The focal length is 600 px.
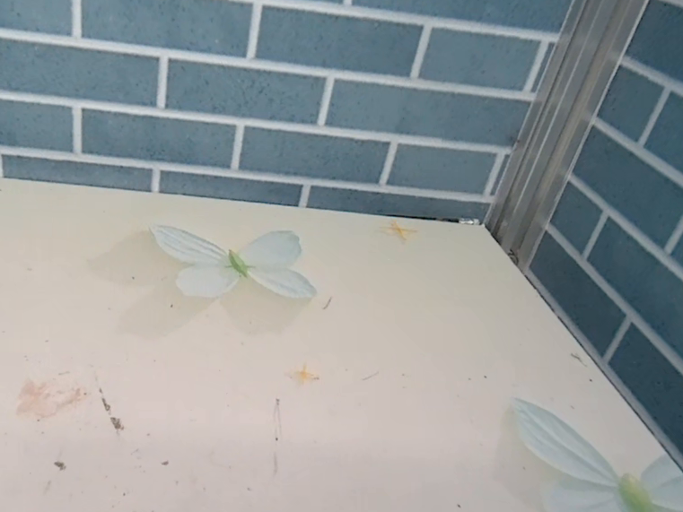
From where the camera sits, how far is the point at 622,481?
0.33 metres

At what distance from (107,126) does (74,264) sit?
0.13m

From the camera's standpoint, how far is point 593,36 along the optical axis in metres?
0.48

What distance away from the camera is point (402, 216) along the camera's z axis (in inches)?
20.66

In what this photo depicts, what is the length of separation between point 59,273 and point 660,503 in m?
0.33

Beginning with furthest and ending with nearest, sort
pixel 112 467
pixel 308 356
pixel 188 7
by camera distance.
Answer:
pixel 188 7 → pixel 308 356 → pixel 112 467

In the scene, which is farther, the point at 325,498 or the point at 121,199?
the point at 121,199

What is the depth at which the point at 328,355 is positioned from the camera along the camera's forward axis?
0.34 metres

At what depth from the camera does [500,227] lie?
0.54m

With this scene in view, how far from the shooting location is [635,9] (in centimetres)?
47.6

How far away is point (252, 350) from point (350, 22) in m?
0.23

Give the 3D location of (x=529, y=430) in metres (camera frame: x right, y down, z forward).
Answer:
(0.092, 0.086, 0.340)

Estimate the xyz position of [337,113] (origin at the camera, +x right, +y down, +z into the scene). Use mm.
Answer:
(-8, -97, 470)

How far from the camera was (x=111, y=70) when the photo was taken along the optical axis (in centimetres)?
42.2

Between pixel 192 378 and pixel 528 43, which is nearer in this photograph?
pixel 192 378

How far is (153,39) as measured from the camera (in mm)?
419

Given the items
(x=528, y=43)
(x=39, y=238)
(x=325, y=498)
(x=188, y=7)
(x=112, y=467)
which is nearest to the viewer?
(x=112, y=467)

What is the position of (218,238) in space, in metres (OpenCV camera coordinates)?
(-0.090, -0.011, 0.425)

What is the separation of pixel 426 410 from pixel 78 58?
322mm

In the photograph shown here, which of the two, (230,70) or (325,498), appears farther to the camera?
(230,70)

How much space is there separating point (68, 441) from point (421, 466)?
0.16m

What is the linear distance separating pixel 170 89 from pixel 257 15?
0.08 metres

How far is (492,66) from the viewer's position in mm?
477
